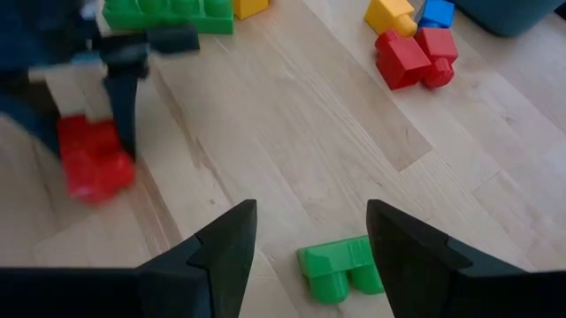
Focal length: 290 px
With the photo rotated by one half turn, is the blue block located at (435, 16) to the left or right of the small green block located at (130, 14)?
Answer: left
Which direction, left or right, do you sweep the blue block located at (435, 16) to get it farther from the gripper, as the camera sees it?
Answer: right
